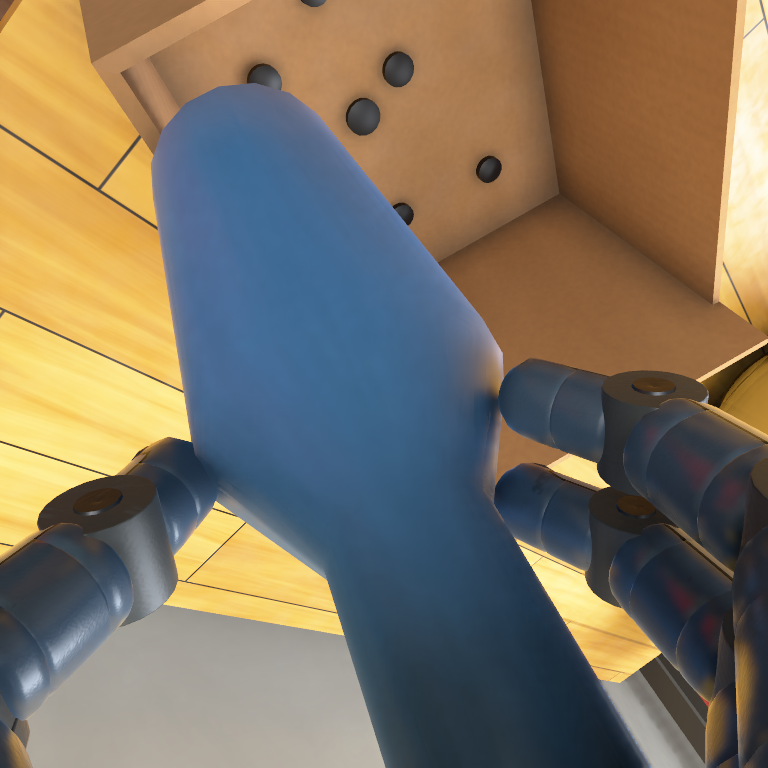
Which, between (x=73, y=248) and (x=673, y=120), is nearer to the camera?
(x=673, y=120)

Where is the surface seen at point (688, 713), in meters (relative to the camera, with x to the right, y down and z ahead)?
(0.997, 1.079, 2.043)

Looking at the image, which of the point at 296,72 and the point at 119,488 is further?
the point at 296,72

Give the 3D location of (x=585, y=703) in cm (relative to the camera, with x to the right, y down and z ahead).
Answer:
(2.5, 3.9, 7.6)

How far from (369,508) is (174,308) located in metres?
0.077

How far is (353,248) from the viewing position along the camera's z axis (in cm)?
12.1

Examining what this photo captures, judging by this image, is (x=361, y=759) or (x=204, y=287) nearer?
(x=204, y=287)

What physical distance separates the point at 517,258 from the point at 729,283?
436 millimetres

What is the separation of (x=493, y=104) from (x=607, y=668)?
1799mm

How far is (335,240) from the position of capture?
12.4 cm

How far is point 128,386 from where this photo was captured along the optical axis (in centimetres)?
59.8

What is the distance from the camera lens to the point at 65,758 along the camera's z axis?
805 mm

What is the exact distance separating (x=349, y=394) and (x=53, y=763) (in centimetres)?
93.3

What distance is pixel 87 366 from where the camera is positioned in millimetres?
568

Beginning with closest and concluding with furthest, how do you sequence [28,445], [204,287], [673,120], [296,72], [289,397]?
1. [289,397]
2. [204,287]
3. [673,120]
4. [296,72]
5. [28,445]

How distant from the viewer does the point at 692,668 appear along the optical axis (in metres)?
0.087

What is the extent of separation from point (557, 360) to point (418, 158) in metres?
0.218

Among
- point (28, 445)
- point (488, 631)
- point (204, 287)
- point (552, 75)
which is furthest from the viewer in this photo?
point (28, 445)

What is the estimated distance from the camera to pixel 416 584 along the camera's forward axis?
0.088 meters

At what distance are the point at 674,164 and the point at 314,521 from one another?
0.444 meters

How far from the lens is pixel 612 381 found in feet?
0.346

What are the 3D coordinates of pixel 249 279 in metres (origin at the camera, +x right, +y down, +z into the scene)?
(-0.026, -0.020, 0.120)

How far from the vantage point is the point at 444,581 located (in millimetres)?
87
